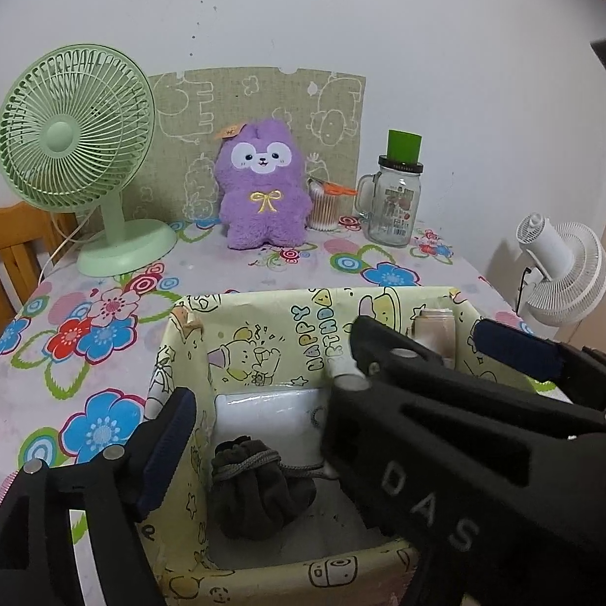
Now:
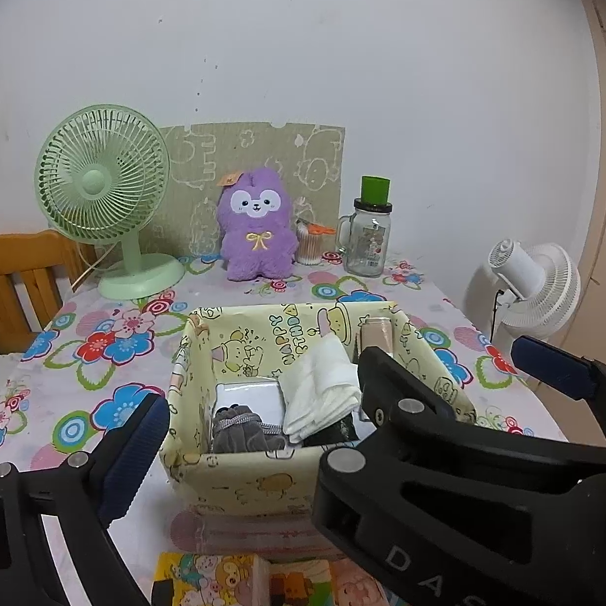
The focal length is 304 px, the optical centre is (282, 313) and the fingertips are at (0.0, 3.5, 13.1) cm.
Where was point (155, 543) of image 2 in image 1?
out of view
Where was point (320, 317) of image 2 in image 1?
[363, 307]
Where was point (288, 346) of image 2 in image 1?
[316, 346]
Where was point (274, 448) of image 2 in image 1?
[302, 503]
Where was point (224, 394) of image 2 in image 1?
[226, 409]
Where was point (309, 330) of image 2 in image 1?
[345, 325]
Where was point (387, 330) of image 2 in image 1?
[449, 327]
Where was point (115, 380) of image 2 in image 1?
[89, 385]
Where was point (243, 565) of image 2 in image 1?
out of view
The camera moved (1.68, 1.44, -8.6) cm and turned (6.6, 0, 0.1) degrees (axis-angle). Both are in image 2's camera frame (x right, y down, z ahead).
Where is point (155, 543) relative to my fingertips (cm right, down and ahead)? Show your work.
Match in image 1: out of view, so can't triangulate
Depth by eye ≈ 16.2 cm
Right of the camera ≈ -9.5 cm
Down from the camera ≈ 17.1 cm
Offset = (right, down, depth) − fingertips = (-9.5, 17.1, 16.2) − (0.0, 3.5, 13.1) = (-9.5, 13.6, 3.1) cm
If I closed now, would that point be between the fingertips? no
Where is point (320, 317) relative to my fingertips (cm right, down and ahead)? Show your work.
Match in image 1: (363, 307)
Lens distortion: small
Corrected for the turn = (363, 307) rotated by (-6.6, 0, -0.1) degrees = (363, 342)
Shift in x = 363 − 320 = 43 px
Pixels from centre = 363 − 282 = 81 px
Depth = (focal length × move right − pixels from centre × move ahead) / shift = (304 × 1.68 − 81 × (-8.6)) / 43 = (510.72 − (-696.6)) / 43 = 1207.32 / 43 = 28.1 cm
Right of the camera = (x − centre x) × depth / focal length = (320 − 282) × 28.1 / 304 = 3.5 cm
Down from the camera = (y − centre y) × depth / focal length = (317 − 313) × 28.1 / 304 = 0.4 cm
Offset = (right, down, depth) − fingertips = (3.5, 0.4, 28.1) − (0.0, 3.5, 13.1) = (3.5, -3.1, 15.0) cm
If I closed now, would that point be between the fingertips? no
